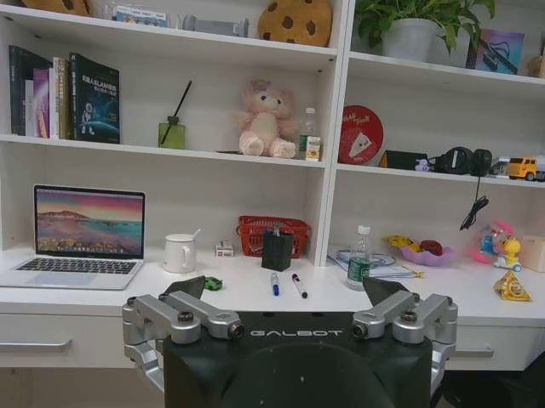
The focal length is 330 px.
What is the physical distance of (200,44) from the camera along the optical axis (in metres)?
0.974

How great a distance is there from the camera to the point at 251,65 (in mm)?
1136

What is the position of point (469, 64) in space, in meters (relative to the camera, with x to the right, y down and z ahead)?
(0.685, -0.490, 1.128)

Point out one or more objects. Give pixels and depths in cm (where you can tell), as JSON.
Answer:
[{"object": "white mug", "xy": [178, 252], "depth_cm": 89.0}, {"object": "water bottle", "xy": [361, 257]}, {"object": "red mesh basket", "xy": [252, 240]}, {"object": "yellow triangular pack", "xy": [512, 286], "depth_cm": 93.8}, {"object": "black pen holder", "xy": [277, 251], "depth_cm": 98.6}, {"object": "car", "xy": [212, 283], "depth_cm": 80.6}]

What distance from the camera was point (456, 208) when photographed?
1355 mm

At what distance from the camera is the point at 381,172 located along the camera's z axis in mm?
1033

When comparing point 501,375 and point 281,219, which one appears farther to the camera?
point 281,219

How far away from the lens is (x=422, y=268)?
1.152m

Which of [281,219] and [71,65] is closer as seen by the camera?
[71,65]

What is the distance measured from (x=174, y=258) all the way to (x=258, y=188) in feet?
1.499

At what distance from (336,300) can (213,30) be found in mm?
838

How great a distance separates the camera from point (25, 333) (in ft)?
2.210

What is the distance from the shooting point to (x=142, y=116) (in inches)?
45.22

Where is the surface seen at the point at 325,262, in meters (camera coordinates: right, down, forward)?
(0.182, 0.180, 1.077)

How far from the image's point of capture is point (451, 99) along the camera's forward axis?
4.182 ft

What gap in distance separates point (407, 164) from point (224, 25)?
2.506ft

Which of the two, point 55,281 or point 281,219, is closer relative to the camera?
point 55,281

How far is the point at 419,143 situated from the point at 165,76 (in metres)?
0.974
